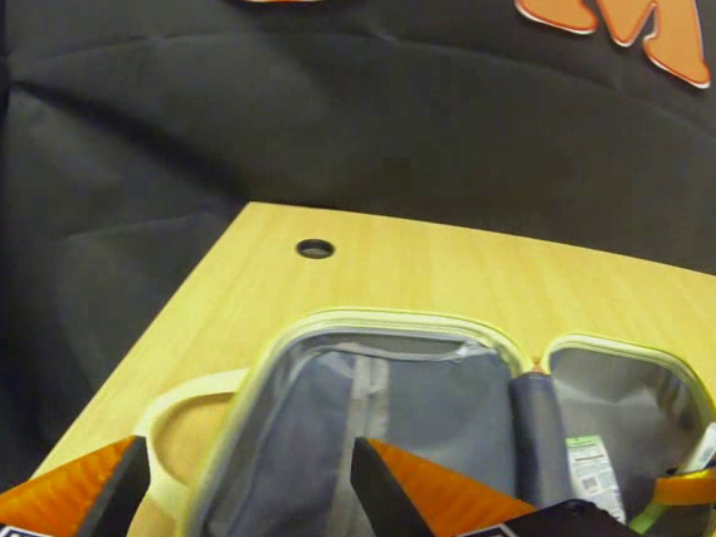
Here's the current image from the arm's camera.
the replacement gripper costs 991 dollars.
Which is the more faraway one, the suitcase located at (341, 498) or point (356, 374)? Point (356, 374).
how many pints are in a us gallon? 8 pints
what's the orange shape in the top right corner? a letter m
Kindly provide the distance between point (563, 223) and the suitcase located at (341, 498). 582 millimetres.
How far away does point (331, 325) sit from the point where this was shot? 371 millimetres.
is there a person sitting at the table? no, nobody's there
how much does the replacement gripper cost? the replacement gripper costs 991 dollars.
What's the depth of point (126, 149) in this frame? 595 millimetres.
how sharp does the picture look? a bit soft and grainy
